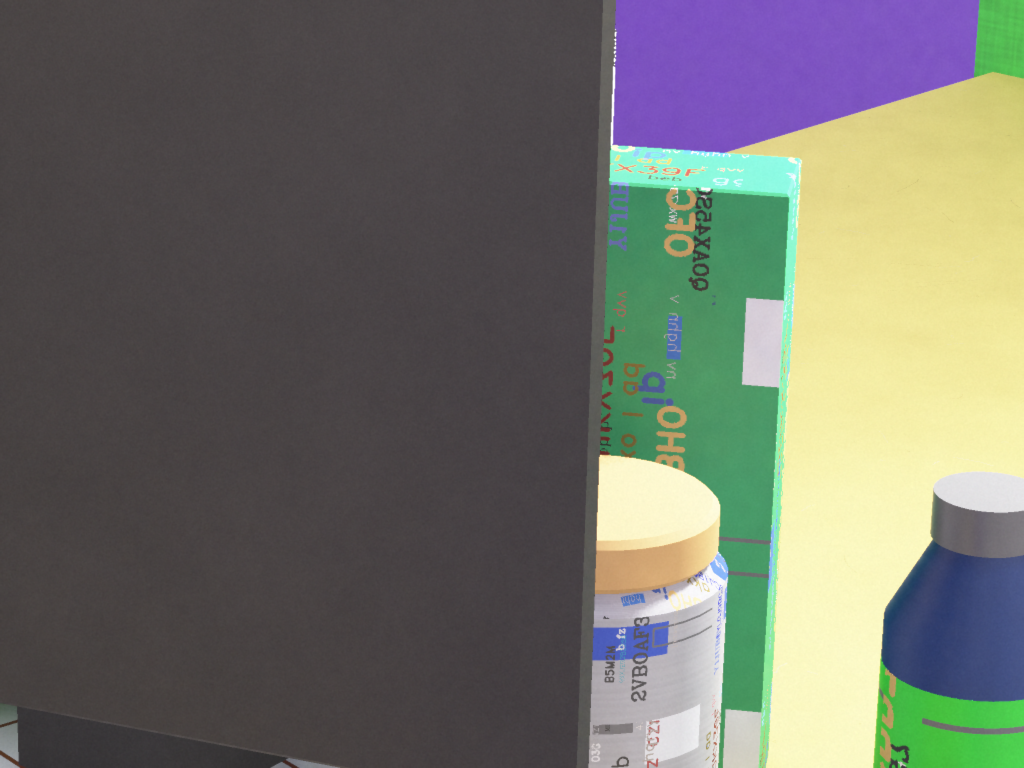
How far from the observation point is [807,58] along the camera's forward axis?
4.666m

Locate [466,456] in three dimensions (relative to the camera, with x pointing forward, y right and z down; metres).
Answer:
(0.701, -0.009, 0.015)

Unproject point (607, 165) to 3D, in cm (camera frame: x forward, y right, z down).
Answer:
(67.6, 1.9, -4.4)

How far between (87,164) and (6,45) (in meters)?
0.030

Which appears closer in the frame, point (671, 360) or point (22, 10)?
point (22, 10)

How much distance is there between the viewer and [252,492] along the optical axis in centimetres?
72.1

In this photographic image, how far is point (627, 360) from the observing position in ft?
3.142

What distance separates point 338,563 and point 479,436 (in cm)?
4.6

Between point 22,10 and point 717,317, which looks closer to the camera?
point 22,10

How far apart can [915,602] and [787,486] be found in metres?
0.340

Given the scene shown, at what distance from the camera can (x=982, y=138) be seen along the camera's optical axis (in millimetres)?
1715

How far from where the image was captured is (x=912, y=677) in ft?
2.983

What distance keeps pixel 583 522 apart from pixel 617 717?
202mm

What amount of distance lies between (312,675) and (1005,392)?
0.670 meters

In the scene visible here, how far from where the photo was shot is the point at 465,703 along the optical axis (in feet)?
2.359

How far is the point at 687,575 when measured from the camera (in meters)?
0.889

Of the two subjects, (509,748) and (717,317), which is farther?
(717,317)

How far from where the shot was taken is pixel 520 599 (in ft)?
2.318

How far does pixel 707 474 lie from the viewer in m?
0.965

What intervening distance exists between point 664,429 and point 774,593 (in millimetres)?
71

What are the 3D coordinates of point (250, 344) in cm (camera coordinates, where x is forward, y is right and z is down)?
(71.0, -5.5, -0.8)
